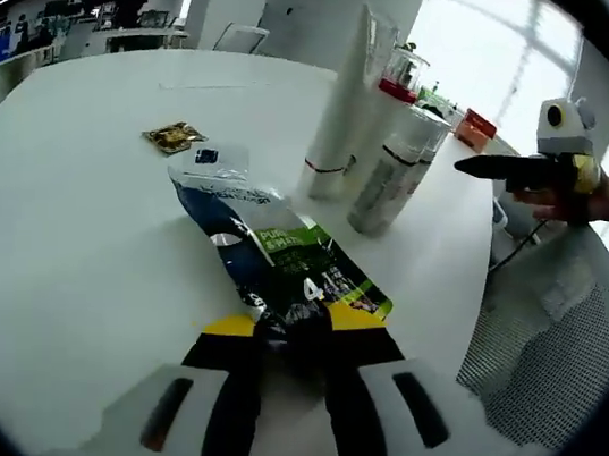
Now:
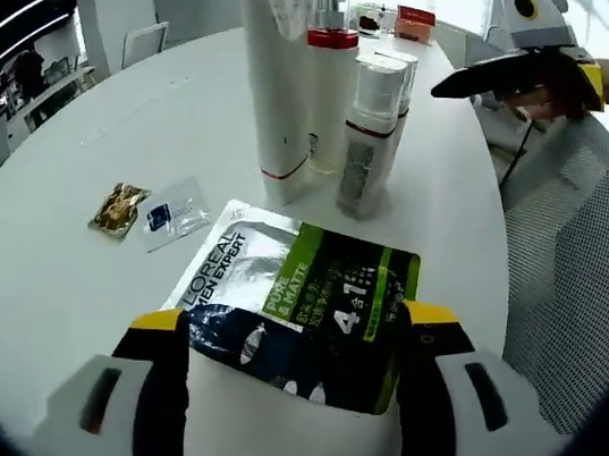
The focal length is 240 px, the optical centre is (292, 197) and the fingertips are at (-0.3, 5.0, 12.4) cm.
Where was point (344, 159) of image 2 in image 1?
[369, 177]
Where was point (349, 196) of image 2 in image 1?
[361, 207]
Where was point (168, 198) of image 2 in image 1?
[221, 149]
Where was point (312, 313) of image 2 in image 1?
[288, 265]
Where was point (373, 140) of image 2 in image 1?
[398, 164]
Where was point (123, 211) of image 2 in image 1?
[177, 139]
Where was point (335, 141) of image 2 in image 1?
[367, 165]
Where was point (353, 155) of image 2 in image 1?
[377, 172]
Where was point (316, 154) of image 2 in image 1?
[349, 174]
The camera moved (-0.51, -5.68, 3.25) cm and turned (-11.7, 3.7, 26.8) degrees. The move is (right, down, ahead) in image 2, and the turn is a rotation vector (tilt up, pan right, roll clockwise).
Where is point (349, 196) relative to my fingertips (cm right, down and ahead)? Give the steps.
In image 1: (361, 207)
Lens distortion: small
Without the rotation = (361, 207) rotated by (11.7, -3.7, -26.8) degrees = (332, 130)
Shift in y = 130 − 196 = -66 px
Pixels from centre = 130 − 197 = -67 px
Depth = (focal length × move down − pixels from centre × move ahead) / shift = (240 × (-5.68) − (-67) × 3.25) / (-66) = (-1363.2 − (-217.75)) / (-66) = -1145.45 / (-66) = 17.4 cm
Right of the camera = (x − centre x) × depth / focal length = (349 − 292) × 17.4 / 240 = 4.1 cm
Down from the camera = (y − centre y) × depth / focal length = (196 − 197) × 17.4 / 240 = -0.1 cm
Offset = (right, down, depth) − fingertips = (4.1, -0.1, 17.4) − (-0.3, 5.0, 12.4) = (4.4, -5.1, 5.0) cm
Between the fingers? no
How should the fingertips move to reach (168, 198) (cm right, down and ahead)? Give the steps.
In image 1: (221, 149)
Lens distortion: large, but it mostly cancels out here
Without the rotation = (221, 149) rotated by (11.7, -3.7, -26.8) degrees = (173, 140)
Shift in y = 140 − 198 = -58 px
Pixels from centre = 140 − 197 = -57 px
Depth = (focal length × move down − pixels from centre × move ahead) / shift = (240 × (-5.68) − (-57) × 3.25) / (-58) = (-1363.2 − (-185.25)) / (-58) = -1177.95 / (-58) = 20.3 cm
Right of the camera ≈ -11.5 cm
Down from the camera ≈ 0.1 cm
Offset = (right, down, depth) − fingertips = (-11.5, 0.1, 20.3) − (-0.3, 5.0, 12.4) = (-11.2, -4.9, 7.9) cm
Between the fingers? no
